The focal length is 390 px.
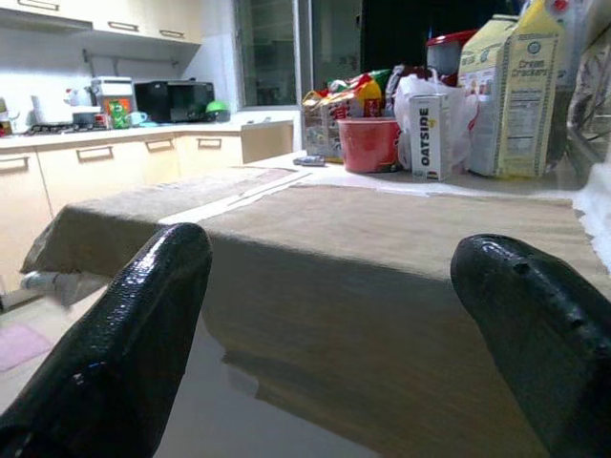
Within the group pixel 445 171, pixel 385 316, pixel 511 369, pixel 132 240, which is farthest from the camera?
pixel 445 171

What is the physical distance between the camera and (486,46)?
20.21 inches

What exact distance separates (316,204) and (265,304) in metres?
0.14

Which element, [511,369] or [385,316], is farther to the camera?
[385,316]

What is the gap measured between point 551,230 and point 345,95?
1.509 ft

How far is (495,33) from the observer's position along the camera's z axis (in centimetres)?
52.3

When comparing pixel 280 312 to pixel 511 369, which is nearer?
pixel 511 369

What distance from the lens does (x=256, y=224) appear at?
357mm

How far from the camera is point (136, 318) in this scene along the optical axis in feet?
0.20

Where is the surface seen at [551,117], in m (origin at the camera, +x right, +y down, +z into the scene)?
(0.312, -0.137, 0.487)

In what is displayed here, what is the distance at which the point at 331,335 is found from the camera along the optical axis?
0.30 metres

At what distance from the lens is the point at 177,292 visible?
0.08 metres

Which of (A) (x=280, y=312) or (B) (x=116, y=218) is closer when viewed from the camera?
(A) (x=280, y=312)

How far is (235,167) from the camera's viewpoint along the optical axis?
2.261ft

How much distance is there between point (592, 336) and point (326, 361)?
0.28m

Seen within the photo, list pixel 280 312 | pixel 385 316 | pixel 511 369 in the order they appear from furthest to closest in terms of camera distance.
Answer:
pixel 280 312, pixel 385 316, pixel 511 369

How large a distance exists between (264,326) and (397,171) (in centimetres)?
35.6

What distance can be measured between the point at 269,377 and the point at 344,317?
0.13m

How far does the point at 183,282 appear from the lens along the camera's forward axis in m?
0.08

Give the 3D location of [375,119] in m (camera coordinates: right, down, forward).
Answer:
(0.108, -0.163, 0.593)

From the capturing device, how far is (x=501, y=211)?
36.8 cm

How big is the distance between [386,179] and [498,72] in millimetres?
191

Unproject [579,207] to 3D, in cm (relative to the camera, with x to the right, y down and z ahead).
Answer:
(26.7, -1.8, 37.2)
